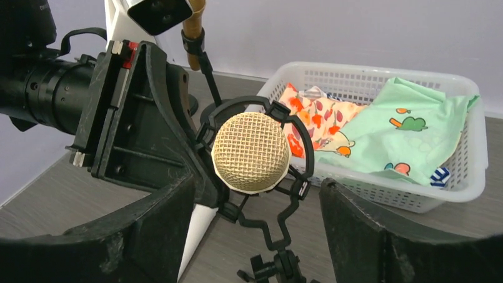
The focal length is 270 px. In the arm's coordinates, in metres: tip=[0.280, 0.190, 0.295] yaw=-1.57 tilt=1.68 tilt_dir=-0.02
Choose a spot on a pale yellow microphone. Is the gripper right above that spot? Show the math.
Pale yellow microphone: at (250, 150)
Going straight down, the gripper lands at: (256, 183)
Error right in the image ~ -0.001 m
Error up in the image ~ 0.016 m
Image right, in the arm's axes = (cos(yaw), sin(yaw)) = (cos(-1.57), sin(-1.57)) = (0.001, -1.000)
Image up, in the arm's axes = (-sin(yaw), cos(yaw)) = (1.000, 0.001)
Move = error right * image right + error up * image up = -0.001 * (0.001, -1.000) + 0.016 * (1.000, 0.001) = (0.016, 0.001) m
New position = tip + move = (0.280, 0.190) + (0.016, 0.001) = (0.296, 0.191) m
Distance to move = sqrt(0.016**2 + 0.001**2) = 0.016 m
Lined up (within 0.02 m)? 0.016 < 0.02, so yes
